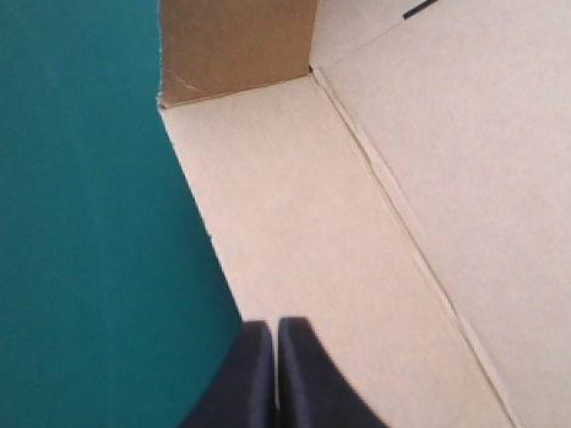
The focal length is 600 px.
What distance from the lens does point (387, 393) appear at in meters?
0.276

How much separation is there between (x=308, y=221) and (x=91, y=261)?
0.145 m

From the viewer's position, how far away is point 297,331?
0.360ft

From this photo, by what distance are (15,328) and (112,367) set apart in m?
0.073

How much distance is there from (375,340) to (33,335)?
0.208 metres

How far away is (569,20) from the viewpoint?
318 millimetres

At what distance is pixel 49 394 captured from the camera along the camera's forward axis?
348mm

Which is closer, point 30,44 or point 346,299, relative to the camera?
point 346,299

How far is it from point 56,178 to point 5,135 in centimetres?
5.8

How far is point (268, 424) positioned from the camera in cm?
9.1

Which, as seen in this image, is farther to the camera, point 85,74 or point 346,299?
point 85,74

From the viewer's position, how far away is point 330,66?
1.159ft

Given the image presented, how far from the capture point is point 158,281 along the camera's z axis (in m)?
0.349

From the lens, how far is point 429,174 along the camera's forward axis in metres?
0.319

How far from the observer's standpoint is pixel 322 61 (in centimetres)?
35.6

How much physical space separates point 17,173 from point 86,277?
0.095m

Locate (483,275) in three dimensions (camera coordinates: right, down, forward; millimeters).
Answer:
(96, 30, 299)

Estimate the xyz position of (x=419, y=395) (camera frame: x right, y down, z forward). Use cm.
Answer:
(6.1, 8.2, 28.0)

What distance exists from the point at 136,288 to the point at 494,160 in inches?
8.23

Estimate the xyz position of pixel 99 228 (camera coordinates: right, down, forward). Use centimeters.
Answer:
(-11.4, 0.9, 37.0)

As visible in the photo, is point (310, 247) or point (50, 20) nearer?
point (310, 247)
